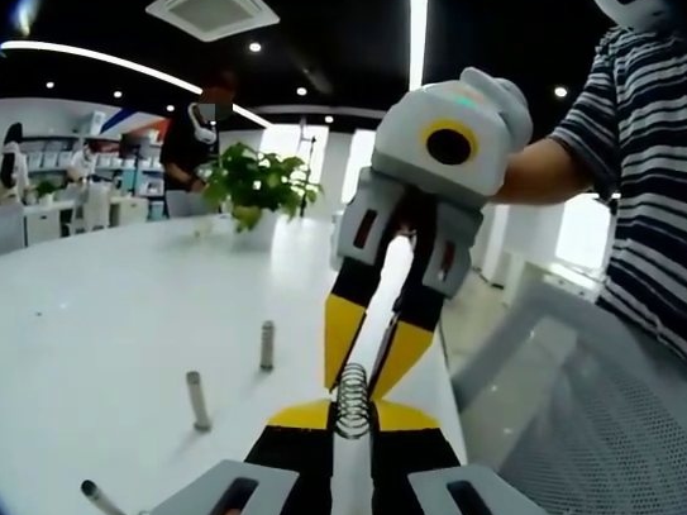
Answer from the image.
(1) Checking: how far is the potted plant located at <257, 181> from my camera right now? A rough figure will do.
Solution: 74 cm
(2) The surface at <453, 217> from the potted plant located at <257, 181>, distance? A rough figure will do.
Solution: 70 cm
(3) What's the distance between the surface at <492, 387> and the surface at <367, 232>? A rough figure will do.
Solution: 25 cm
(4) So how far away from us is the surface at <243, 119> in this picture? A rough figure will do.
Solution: 478 cm
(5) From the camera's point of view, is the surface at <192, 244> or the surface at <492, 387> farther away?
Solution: The surface at <192, 244>
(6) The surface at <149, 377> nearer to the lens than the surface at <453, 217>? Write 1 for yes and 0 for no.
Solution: 0
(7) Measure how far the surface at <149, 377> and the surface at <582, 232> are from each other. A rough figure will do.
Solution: 478 cm
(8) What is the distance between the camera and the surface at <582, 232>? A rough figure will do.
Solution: 291 cm
